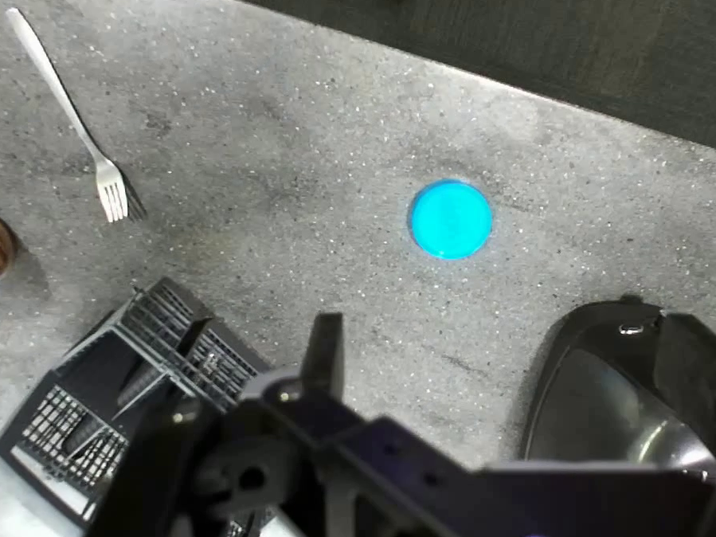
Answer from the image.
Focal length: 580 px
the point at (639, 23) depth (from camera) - 144.2 cm
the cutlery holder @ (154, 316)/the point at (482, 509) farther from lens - the cutlery holder @ (154, 316)
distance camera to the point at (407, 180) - 53.2 cm
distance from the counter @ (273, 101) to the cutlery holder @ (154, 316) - 21.0 cm
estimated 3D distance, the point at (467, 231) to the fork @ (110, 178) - 32.5 cm
